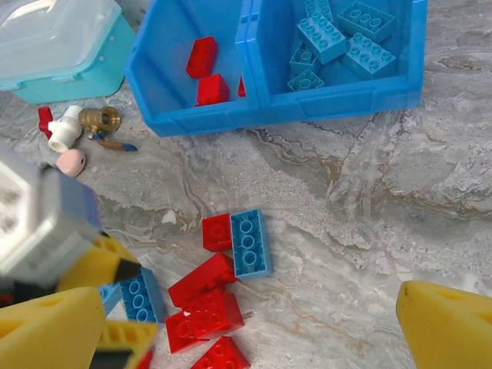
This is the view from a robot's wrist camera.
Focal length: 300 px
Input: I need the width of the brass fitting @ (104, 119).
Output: Approximately 1.2in.
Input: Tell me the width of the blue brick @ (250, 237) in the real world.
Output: Approximately 1.4in.
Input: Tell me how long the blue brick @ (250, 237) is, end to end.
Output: Approximately 2.6in.
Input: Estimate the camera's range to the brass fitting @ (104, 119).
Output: Approximately 18.2in.
